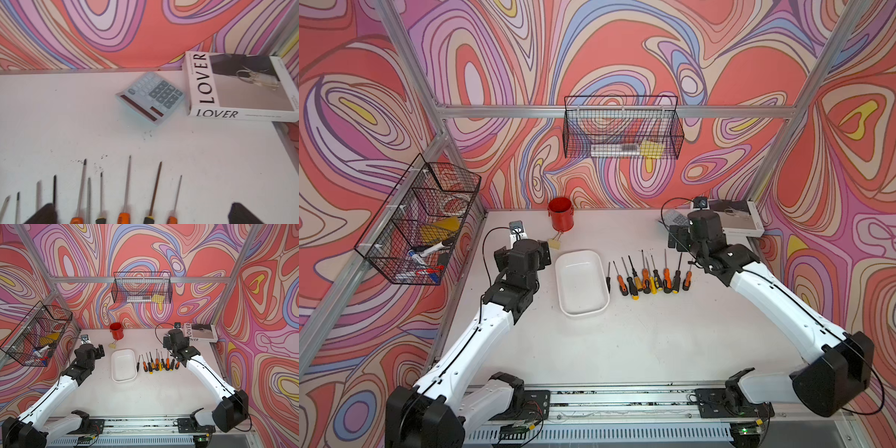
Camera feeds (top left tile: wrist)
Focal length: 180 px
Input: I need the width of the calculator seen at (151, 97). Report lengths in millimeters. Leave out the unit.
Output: 126
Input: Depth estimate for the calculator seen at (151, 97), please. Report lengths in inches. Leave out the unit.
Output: 17.3
